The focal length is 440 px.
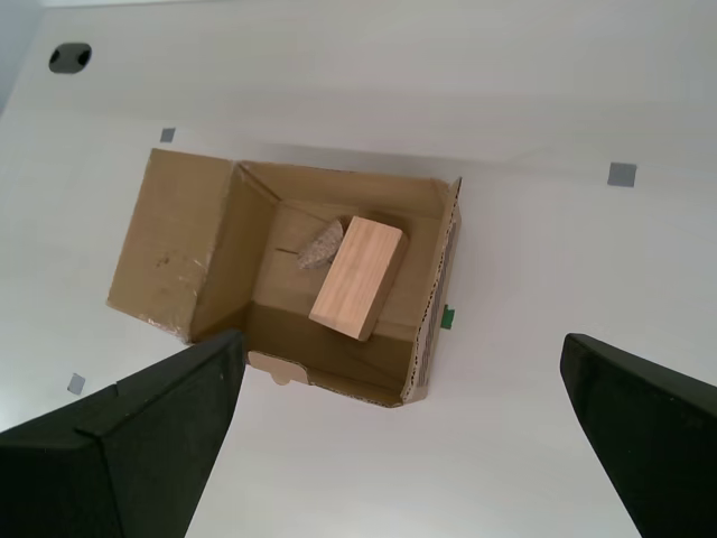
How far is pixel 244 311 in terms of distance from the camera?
53.3 centimetres

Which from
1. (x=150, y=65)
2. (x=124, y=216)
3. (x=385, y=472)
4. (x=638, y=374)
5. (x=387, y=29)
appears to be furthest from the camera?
(x=150, y=65)

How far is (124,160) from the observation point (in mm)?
672

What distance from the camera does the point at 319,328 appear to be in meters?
0.506

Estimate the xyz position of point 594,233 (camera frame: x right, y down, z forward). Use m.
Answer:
(0.237, -0.039, 0.446)

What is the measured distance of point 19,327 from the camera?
0.658 m

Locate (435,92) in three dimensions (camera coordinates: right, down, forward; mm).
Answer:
(88, -222, 538)

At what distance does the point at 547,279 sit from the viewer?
450 mm

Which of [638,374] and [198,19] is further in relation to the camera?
[198,19]

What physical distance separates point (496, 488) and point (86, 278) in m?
0.613

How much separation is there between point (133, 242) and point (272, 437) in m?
0.262

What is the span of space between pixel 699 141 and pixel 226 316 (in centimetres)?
53.0

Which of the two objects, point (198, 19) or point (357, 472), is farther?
point (198, 19)

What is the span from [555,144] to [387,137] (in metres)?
0.195

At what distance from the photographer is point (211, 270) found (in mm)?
455

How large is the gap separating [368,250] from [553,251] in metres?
0.195

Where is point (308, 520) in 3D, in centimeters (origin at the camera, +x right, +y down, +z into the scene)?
(-6.0, 26.9, 46.9)

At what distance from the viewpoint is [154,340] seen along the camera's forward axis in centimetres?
57.8

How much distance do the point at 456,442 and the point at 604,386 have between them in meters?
0.386

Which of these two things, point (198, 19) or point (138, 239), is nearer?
point (138, 239)

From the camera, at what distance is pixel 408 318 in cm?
47.6

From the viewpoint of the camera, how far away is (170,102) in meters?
0.670

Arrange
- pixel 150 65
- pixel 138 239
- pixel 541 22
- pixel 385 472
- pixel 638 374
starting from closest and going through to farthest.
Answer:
pixel 638 374, pixel 138 239, pixel 385 472, pixel 541 22, pixel 150 65
